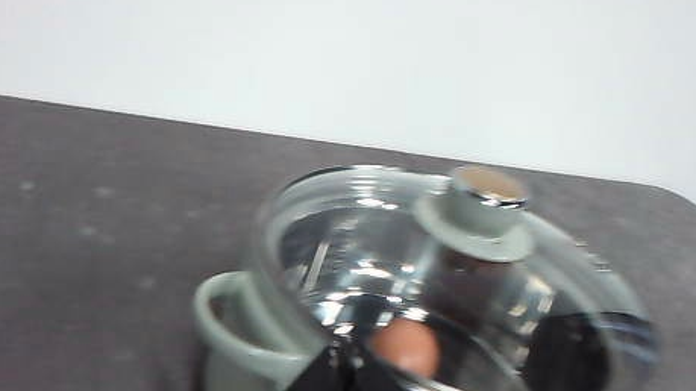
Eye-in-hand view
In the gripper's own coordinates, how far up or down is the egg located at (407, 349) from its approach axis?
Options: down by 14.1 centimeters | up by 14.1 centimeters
down by 14.1 centimeters
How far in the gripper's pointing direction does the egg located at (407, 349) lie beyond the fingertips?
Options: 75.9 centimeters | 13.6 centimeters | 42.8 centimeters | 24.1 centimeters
24.1 centimeters
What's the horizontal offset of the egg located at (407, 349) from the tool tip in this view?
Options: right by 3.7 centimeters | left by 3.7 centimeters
right by 3.7 centimeters
